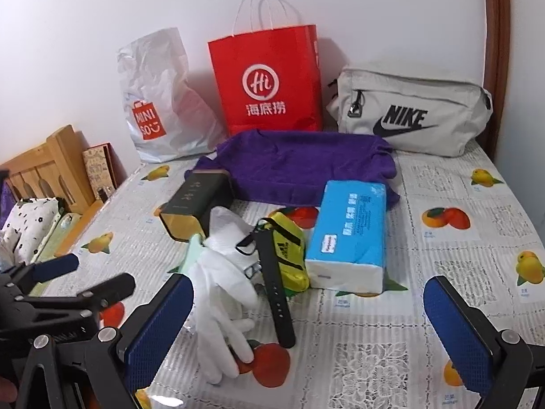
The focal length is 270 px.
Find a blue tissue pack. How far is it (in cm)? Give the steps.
Location: (346, 248)
Edges: (313, 233), (384, 239)
Apparent size = sqrt((384 - 313)^2 + (239 - 233)^2) = 71 px
Actual size ≈ 8.6 cm
Depth = focal length * actual size / apparent size = 270 * 8.6 / 71 = 32.7 cm
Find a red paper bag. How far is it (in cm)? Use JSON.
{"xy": [267, 73], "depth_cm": 55.0}
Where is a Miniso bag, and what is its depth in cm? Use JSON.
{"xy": [170, 123], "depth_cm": 55.5}
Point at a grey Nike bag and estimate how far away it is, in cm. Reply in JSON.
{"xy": [418, 107], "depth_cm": 52.0}
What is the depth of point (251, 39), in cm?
50.7
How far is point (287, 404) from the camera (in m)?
0.212
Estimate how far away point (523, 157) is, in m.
0.535
